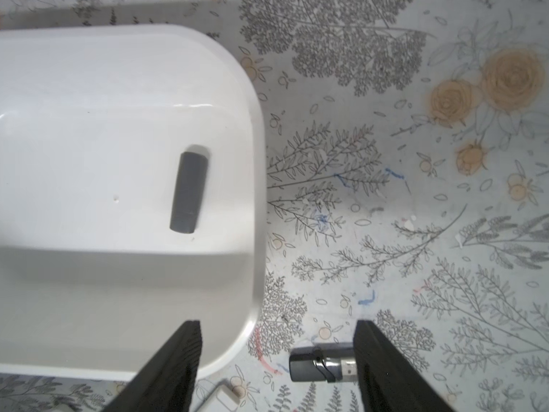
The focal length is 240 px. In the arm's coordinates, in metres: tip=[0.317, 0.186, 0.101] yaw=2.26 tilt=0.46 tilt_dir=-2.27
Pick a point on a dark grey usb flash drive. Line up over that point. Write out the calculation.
Dark grey usb flash drive: at (188, 192)
Going straight down, the gripper lands at: (288, 266)
Error right in the image ≈ -0.072 m
Error up in the image ≈ 0.051 m
Image right, in the arm's axes = (cos(yaw), sin(yaw)) = (cos(2.26), sin(2.26)) = (-0.636, 0.772)
Image up, in the arm's axes = (-sin(yaw), cos(yaw)) = (-0.772, -0.636)
Move = error right × image right + error up × image up = -0.072 × (-0.636, 0.772) + 0.051 × (-0.772, -0.636) = (0.006, -0.088) m
Goal = tip + move = (0.317, 0.186) + (0.006, -0.088) = (0.323, 0.098) m
Length of the move = √(0.006² + (-0.088)²) = 0.088 m
Lined up to begin with (within 0.02 m)? 0.088 ≥ 0.02, so no
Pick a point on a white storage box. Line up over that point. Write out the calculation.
White storage box: at (84, 103)
Going straight down, the gripper lands at: (288, 266)
Error right in the image ≈ -0.154 m
Error up in the image ≈ 0.113 m
Image right, in the arm's axes = (cos(yaw), sin(yaw)) = (cos(2.26), sin(2.26)) = (-0.636, 0.772)
Image up, in the arm's axes = (-sin(yaw), cos(yaw)) = (-0.772, -0.636)
Move = error right × image right + error up × image up = -0.154 × (-0.636, 0.772) + 0.113 × (-0.772, -0.636) = (0.011, -0.191) m
Goal = tip + move = (0.317, 0.186) + (0.011, -0.191) = (0.328, -0.005) m
Length of the move = √(0.011² + (-0.191)²) = 0.191 m
Lined up to begin with (within 0.02 m)? 0.191 ≥ 0.02, so no
